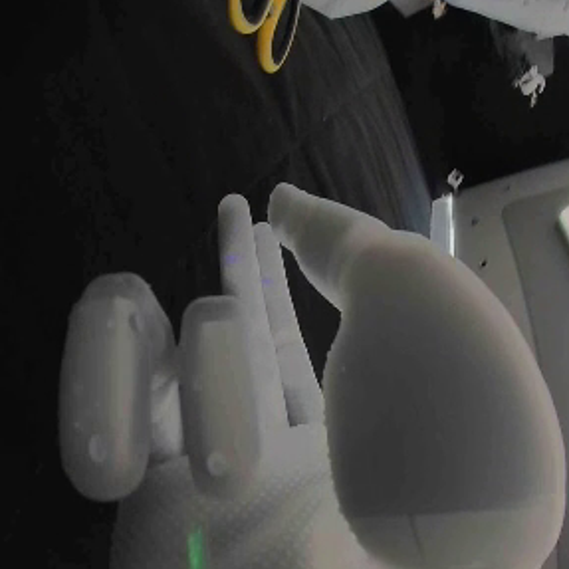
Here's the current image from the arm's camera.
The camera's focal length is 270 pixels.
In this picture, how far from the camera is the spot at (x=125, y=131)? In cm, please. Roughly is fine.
Maybe 40 centimeters.
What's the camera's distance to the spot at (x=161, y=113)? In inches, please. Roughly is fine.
Looks like 18 inches.
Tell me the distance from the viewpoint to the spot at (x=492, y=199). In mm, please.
The depth is 1888 millimeters.
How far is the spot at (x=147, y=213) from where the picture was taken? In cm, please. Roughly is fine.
The camera is 43 centimeters from the spot at (x=147, y=213).
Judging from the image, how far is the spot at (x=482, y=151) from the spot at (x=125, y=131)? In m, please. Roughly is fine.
Around 2.82 meters.
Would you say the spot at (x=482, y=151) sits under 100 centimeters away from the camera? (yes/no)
no
